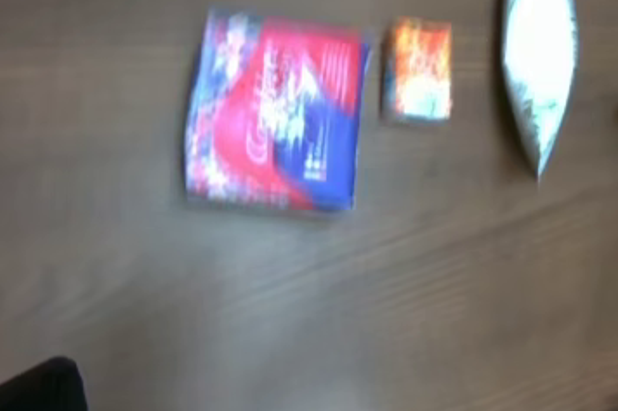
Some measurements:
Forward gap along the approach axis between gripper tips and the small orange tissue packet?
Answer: 39.9 cm
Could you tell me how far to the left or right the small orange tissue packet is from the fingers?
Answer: Right: 4.1 cm
